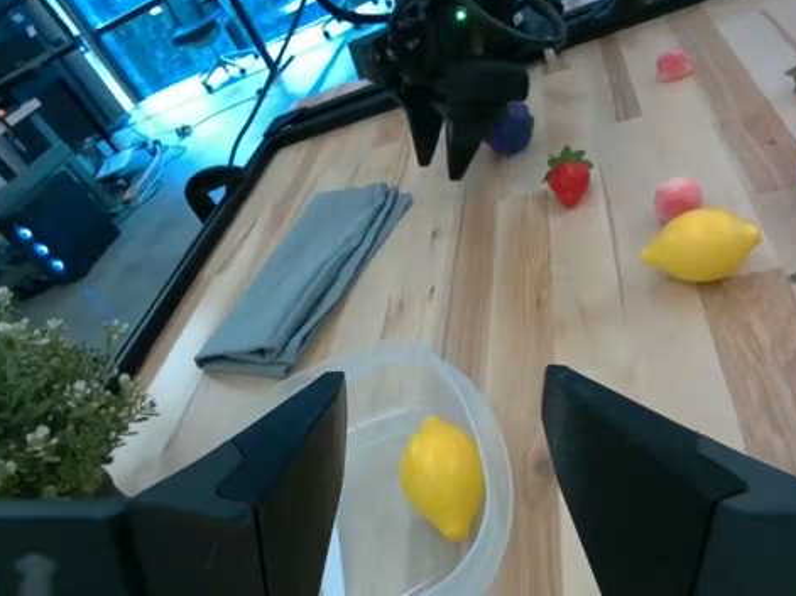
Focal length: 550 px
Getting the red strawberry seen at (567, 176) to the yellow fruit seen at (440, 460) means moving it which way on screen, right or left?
left
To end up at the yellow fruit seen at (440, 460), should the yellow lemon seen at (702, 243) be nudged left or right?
left
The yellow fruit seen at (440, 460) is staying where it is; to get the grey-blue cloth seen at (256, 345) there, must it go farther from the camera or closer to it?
closer
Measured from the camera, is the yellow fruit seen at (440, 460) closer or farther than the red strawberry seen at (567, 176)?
closer
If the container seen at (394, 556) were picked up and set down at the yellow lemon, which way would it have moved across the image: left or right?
right
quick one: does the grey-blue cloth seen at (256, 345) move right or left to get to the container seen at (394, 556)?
right
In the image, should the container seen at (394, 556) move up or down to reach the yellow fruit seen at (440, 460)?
up
